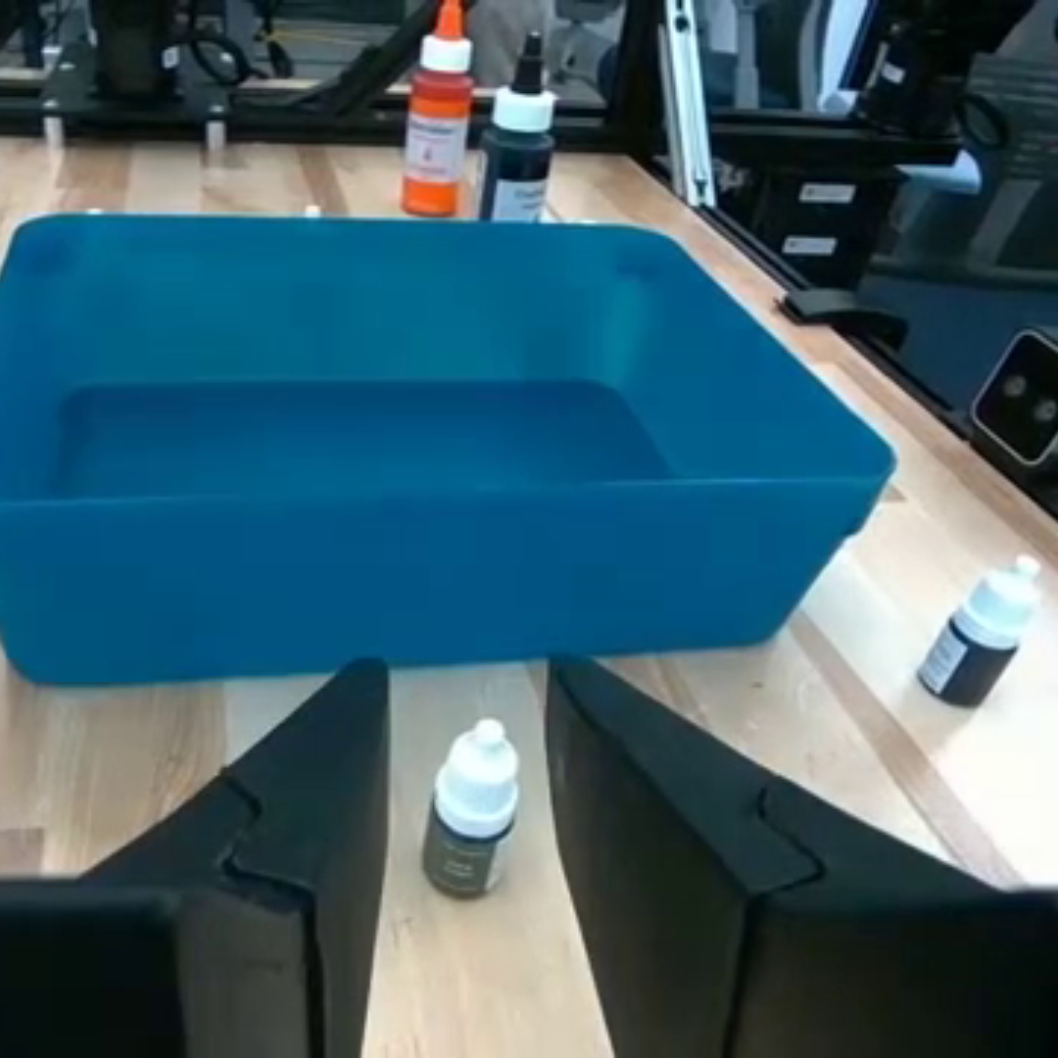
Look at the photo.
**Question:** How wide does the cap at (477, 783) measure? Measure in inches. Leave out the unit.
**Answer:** 0.6

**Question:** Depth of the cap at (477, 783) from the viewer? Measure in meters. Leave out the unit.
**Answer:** 0.201

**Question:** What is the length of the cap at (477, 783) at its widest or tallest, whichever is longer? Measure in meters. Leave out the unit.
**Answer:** 0.024

